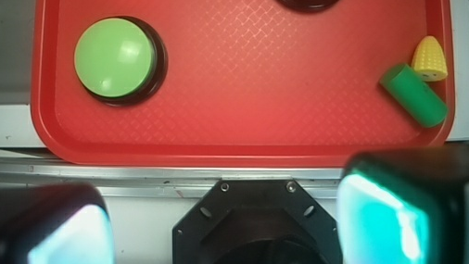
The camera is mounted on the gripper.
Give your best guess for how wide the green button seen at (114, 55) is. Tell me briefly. My estimate is 2.7 inches.
